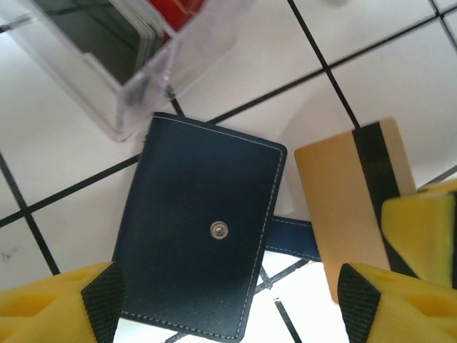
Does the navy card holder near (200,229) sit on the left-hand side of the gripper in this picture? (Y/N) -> Y
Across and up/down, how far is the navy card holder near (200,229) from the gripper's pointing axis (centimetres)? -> Move 1.6 cm to the left and 2.1 cm down.
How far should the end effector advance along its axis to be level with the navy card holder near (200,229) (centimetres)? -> That'd be 5.2 cm.
